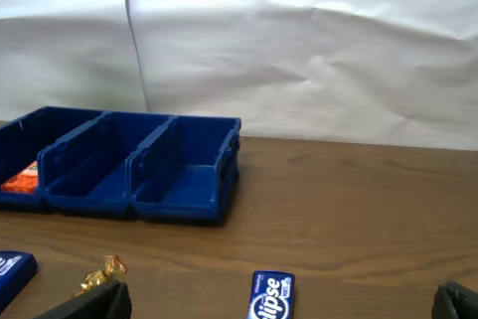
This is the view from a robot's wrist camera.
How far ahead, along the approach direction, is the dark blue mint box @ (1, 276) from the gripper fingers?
0.129m
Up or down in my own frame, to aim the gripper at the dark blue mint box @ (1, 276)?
down
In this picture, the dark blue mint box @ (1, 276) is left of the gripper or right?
left
